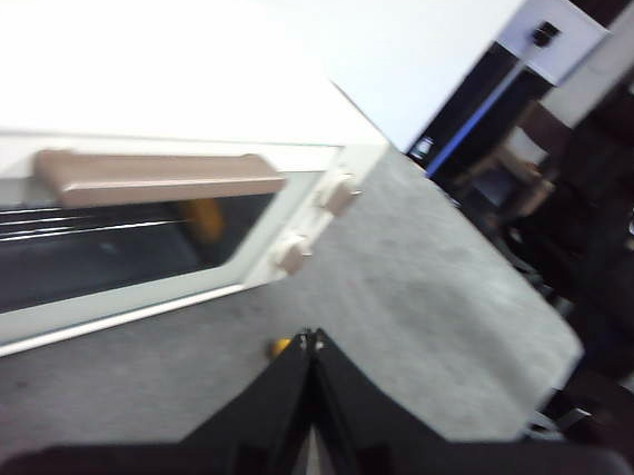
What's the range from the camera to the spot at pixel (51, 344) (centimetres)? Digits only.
35.5
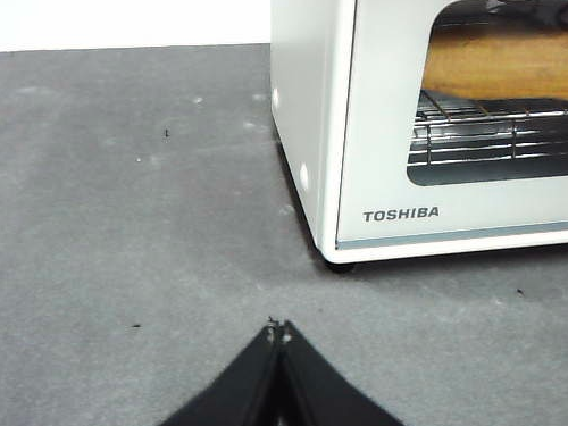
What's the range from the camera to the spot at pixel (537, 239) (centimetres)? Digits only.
28.8
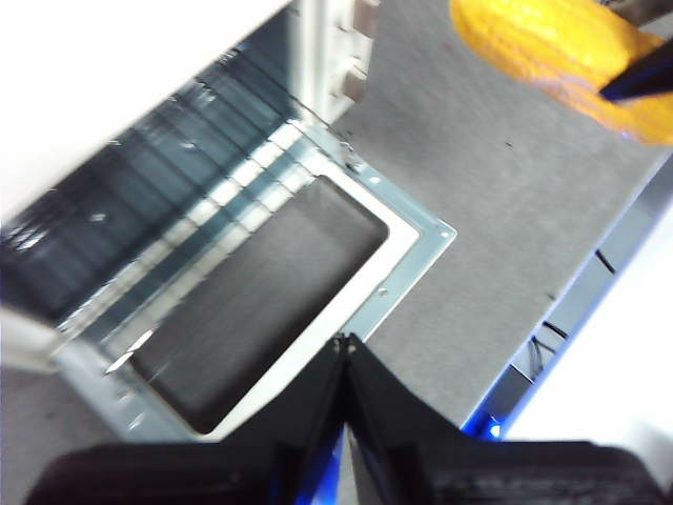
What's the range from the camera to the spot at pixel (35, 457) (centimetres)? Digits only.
36.8
